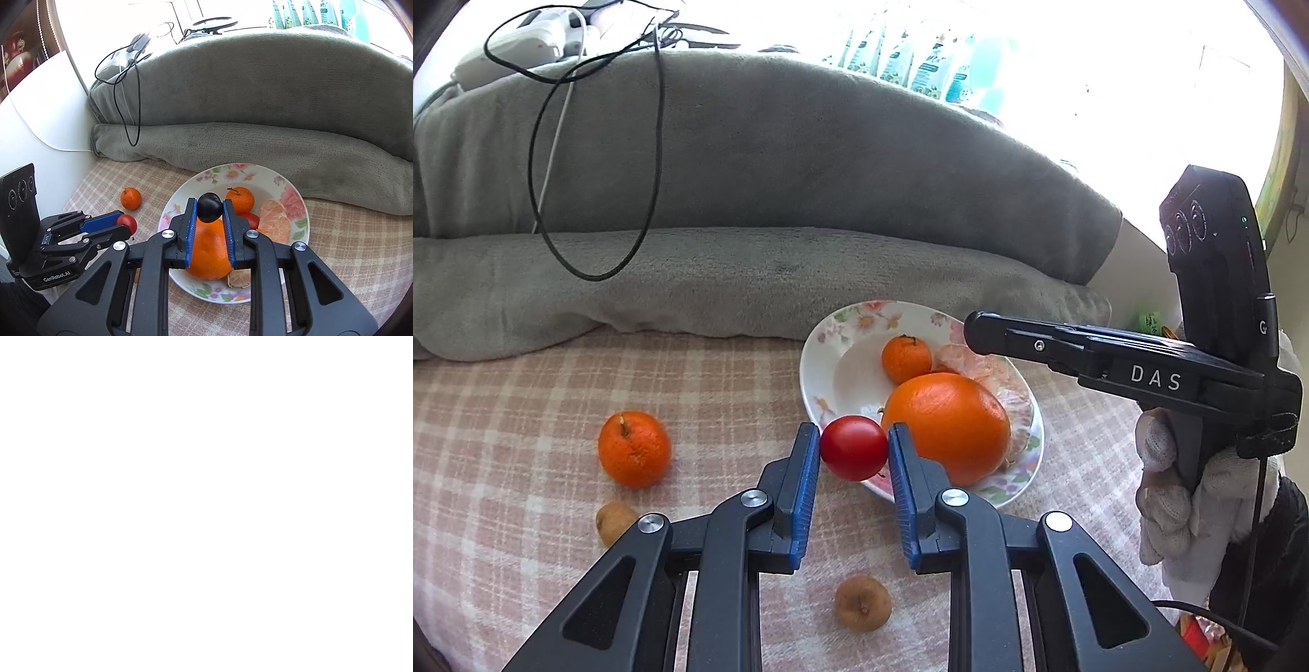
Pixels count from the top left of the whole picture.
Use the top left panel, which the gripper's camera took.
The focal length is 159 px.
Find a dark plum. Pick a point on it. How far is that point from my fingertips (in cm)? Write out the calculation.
Where the fingertips would meet: pixel (209, 207), depth ~ 12.9 cm
Dark plum: pixel (209, 208), depth ~ 11.3 cm
Forward = object depth - fingertip depth = 11.3 - 12.9 = -1.6 cm
Right of the fingertips ~ 0.0 cm
Down from the fingertips ~ -0.4 cm
Distance = sqrt(forward**2 + right**2 + down**2) = sqrt((-1.6)**2 + 0.0**2 + (-0.4)**2) = 1.6 cm
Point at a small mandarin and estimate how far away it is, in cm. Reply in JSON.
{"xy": [241, 198], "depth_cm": 18.1}
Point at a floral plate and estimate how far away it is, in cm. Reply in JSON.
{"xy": [180, 196], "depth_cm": 21.7}
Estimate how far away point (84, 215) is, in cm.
14.6
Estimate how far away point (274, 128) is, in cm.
18.9
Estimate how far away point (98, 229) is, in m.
0.140
